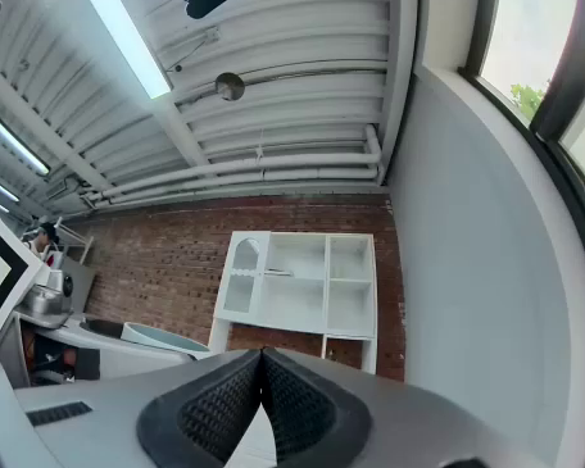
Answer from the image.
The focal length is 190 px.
Q1. Give a pixel on a white cubby shelf, and its distance along the optical axis in cm.
A1. (299, 284), 127 cm

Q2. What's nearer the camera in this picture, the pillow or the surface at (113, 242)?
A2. not in frame

Q3. Which is the more faraway one, the surface at (334, 85) or the surface at (240, 149)?
A3. the surface at (240, 149)

Q4. Is the camera more than 400 cm away from the surface at (195, 292)? Return a boolean.
A4. false

